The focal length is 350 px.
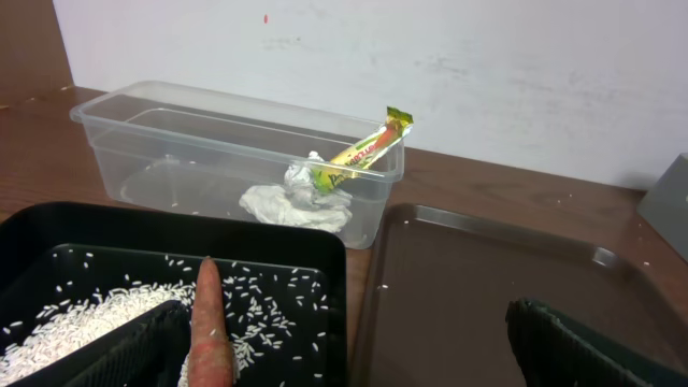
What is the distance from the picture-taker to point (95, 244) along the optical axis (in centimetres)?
31.6

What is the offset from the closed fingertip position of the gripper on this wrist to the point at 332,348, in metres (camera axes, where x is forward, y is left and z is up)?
(0.168, 0.010, -0.083)

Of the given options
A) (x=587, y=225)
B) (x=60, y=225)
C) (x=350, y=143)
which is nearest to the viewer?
(x=60, y=225)

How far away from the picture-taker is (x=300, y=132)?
0.438 m

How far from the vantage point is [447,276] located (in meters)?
0.355

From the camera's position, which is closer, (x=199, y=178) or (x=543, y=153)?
(x=199, y=178)

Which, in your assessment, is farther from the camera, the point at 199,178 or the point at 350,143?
the point at 350,143

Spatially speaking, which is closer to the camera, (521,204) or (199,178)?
(199,178)

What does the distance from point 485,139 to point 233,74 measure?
0.444 meters

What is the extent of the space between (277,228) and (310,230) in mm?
29

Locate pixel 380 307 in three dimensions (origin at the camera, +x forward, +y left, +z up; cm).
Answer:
(30.8, -2.9, -10.0)

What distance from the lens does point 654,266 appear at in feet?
1.399

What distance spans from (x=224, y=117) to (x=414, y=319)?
327mm

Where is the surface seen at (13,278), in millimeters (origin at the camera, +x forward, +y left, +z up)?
(274, 264, -67)

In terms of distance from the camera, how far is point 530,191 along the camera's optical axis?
544mm

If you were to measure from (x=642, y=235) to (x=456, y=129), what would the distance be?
0.998 ft

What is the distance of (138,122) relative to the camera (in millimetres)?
412

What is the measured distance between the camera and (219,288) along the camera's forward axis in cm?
27.8

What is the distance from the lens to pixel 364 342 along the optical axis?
10.88 inches

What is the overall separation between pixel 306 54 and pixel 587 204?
1.644 feet

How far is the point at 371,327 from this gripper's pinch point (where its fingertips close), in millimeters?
210

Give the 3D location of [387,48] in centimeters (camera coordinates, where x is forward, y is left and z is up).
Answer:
(54.3, -6.3, 22.7)

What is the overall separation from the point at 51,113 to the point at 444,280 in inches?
24.34

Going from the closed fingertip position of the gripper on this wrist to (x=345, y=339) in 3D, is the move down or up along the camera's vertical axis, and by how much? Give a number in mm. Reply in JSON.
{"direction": "down", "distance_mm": 70}

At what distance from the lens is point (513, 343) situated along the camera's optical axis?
0.299 feet

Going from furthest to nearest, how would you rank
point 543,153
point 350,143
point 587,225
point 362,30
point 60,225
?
point 543,153 > point 362,30 > point 587,225 > point 350,143 > point 60,225

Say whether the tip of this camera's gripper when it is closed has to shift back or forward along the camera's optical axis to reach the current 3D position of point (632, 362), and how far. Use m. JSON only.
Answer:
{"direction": "back", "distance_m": 0.034}
